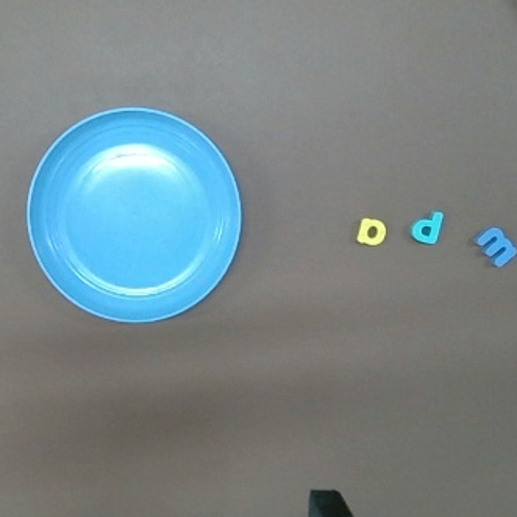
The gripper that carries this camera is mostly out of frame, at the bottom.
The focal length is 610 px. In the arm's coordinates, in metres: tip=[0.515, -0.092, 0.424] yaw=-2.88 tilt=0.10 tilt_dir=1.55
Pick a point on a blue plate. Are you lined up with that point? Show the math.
Blue plate: pixel (131, 205)
Where the gripper would land: (171, 259)
Offset right in the image ≈ -0.037 m
Offset up in the image ≈ 0.052 m
Image right, in the arm's axes = (cos(yaw), sin(yaw)) = (cos(-2.88), sin(-2.88)) = (-0.966, -0.259)
Image up, in the arm's axes = (-sin(yaw), cos(yaw)) = (0.259, -0.966)
Move = offset right × image right + offset up × image up = -0.037 × (-0.966, -0.259) + 0.052 × (0.259, -0.966) = (0.049, -0.041) m
Goal = tip + move = (0.515, -0.092) + (0.049, -0.041) = (0.564, -0.133) m
Length of the move = √(0.049² + (-0.041)²) = 0.064 m
Lined up (within 0.02 m)? 0.064 ≥ 0.02, so no
